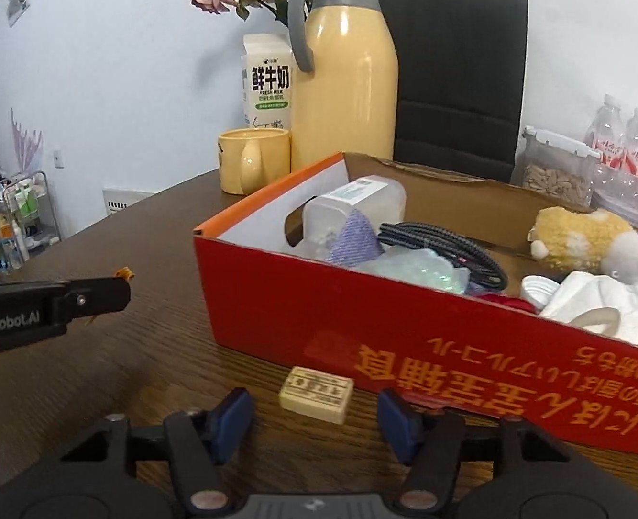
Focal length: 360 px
What depth does the camera see point 431,14 at (centimetres)?
Roughly 41.5 cm from the viewpoint.
What depth does the camera see point 150,237 at (centimetres)?
Roughly 34.0 cm from the viewpoint.
What depth does the camera see point 350,178 at (centimetres)?
Roughly 35.4 cm from the viewpoint.
What depth does the camera see point 608,263 at (centimetres)?
Roughly 20.3 cm from the viewpoint.
What depth does the camera see point 473,374 at (centimetres)?
Roughly 13.7 cm from the viewpoint.
What depth does the camera see point 561,316 at (centimetres)?
Roughly 17.6 cm from the viewpoint.
How far apart are point 72,147 and point 473,374 in real space, point to point (centimetres)?
Roughly 149.7 cm in a straight line.
